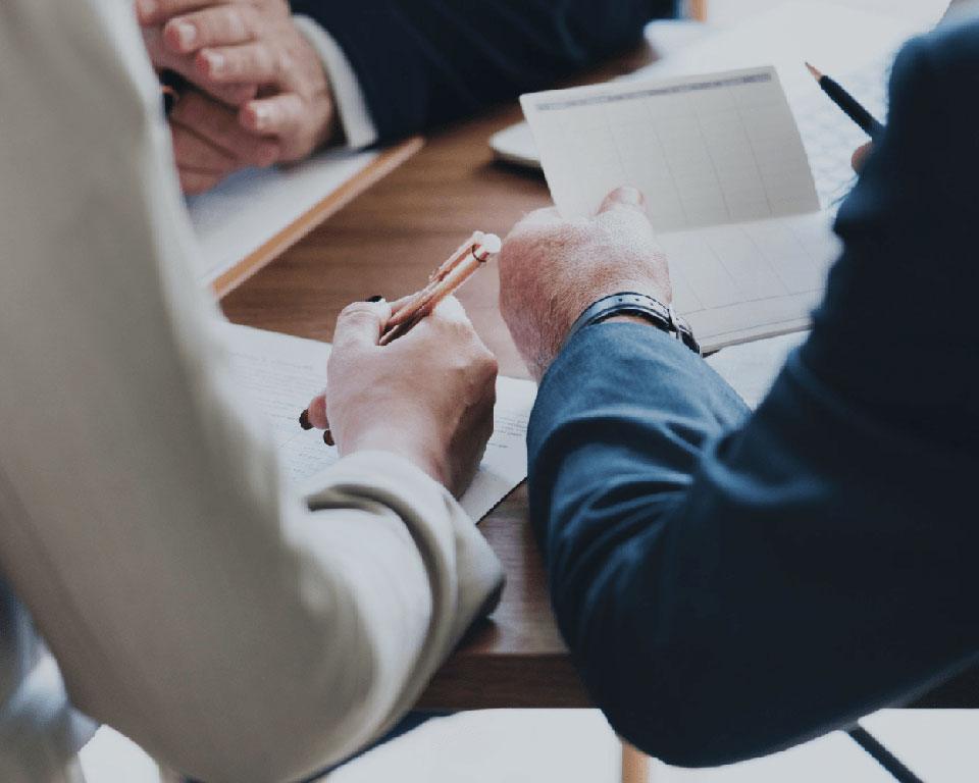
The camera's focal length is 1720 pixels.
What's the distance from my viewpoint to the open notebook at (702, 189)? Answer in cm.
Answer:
Approx. 130.2 cm
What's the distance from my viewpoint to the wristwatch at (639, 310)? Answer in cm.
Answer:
Approx. 106.7 cm
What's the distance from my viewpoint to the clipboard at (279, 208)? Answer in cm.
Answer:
Approx. 144.0 cm
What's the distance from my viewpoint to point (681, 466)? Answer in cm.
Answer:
Approx. 96.6 cm
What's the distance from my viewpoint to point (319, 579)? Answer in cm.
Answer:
Approx. 82.4 cm
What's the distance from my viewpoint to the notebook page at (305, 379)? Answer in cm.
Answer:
Approx. 116.6 cm
